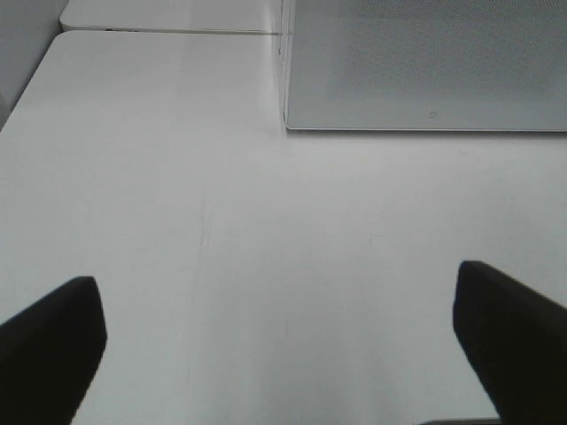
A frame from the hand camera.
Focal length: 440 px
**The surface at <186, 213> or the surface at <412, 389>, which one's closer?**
the surface at <412, 389>

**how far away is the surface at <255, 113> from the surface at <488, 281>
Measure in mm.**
491 millimeters

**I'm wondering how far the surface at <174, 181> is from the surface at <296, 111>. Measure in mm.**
164 millimeters

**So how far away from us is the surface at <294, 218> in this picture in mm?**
457 millimeters

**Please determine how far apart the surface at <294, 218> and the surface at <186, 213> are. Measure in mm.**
113 millimeters

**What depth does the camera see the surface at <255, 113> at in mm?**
573 millimeters

